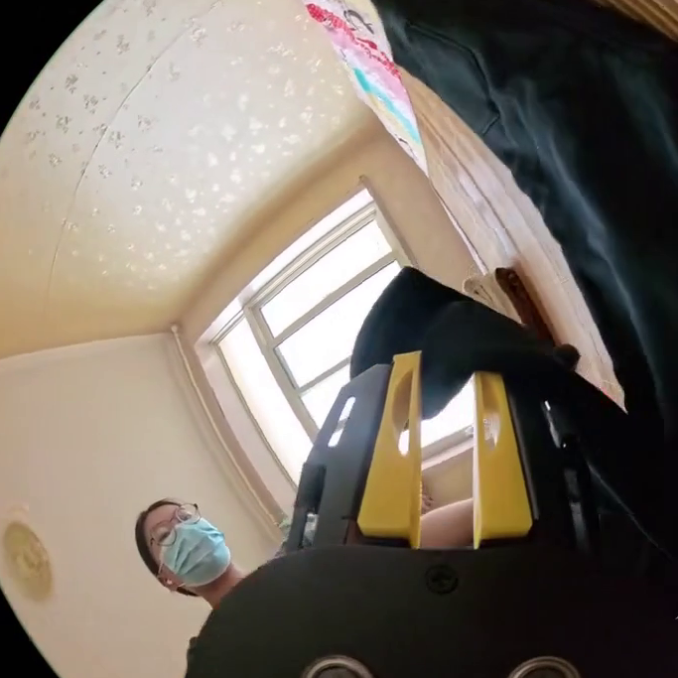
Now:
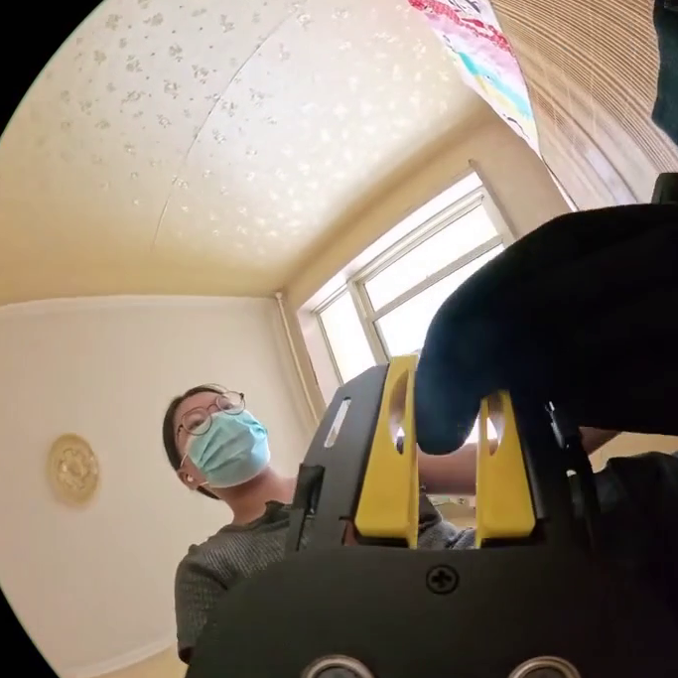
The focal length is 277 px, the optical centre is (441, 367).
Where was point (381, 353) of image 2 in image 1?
[286, 381]
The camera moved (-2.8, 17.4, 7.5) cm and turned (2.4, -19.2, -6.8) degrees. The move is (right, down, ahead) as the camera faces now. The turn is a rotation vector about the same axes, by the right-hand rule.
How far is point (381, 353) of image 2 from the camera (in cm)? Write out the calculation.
In image 1: (286, 381)
Lens distortion: too large to triangulate
Depth by eye ≈ 207.6 cm
